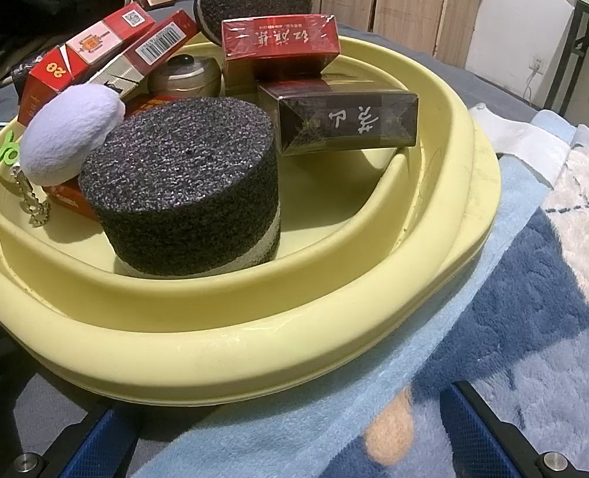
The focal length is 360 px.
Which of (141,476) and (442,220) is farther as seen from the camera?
(442,220)

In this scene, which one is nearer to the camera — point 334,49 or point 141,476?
point 141,476

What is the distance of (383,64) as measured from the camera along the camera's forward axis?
0.698ft

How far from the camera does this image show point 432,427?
0.320 ft

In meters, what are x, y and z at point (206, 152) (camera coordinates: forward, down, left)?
(0.107, -0.027, 0.027)

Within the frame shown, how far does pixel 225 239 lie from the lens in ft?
0.350

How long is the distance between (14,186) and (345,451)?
0.198 m

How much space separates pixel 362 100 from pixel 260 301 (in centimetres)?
8.1

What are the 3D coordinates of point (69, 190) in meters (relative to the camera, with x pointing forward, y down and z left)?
(0.143, -0.025, 0.102)

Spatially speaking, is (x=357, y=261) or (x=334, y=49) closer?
(x=357, y=261)

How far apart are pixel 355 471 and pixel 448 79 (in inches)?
12.84

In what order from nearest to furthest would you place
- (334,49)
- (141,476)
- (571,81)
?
(141,476) < (334,49) < (571,81)

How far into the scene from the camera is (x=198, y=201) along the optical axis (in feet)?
0.310

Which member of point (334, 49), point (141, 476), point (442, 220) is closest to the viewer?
point (141, 476)

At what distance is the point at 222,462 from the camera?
87 mm

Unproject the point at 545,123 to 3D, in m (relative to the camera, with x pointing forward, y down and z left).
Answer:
(0.235, -0.101, -0.203)

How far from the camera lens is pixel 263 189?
0.357 feet

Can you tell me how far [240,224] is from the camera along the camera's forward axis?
10.7cm

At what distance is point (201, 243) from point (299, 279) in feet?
0.101

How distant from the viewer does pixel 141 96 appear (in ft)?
0.650

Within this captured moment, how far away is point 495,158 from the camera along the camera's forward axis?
0.147 meters

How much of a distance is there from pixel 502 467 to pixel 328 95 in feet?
0.416

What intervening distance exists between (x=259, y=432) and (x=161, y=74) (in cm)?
19.8
